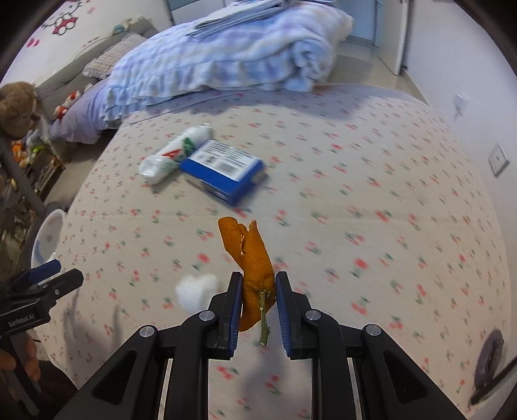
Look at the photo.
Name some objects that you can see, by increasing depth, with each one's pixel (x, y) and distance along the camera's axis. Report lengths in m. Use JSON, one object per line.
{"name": "white cotton ball", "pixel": [195, 295], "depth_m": 0.154}
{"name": "blue box", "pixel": [226, 173], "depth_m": 0.206}
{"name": "white tube", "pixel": [155, 167], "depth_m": 0.225}

